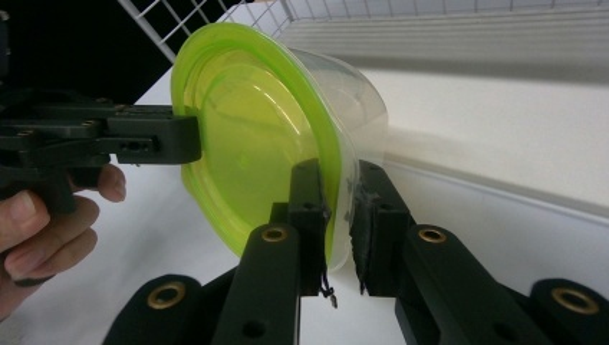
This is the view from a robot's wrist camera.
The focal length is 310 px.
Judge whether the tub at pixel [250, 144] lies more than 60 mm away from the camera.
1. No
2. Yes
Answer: 2
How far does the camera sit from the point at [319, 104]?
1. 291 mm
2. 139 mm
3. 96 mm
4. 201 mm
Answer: 3
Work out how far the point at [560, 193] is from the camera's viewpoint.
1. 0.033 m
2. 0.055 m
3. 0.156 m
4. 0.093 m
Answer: 3
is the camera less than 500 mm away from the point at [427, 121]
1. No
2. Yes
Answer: 2
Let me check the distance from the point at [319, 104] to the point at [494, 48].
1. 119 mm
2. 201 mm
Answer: 2
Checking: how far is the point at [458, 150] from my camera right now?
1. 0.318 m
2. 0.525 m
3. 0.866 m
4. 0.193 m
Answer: 4
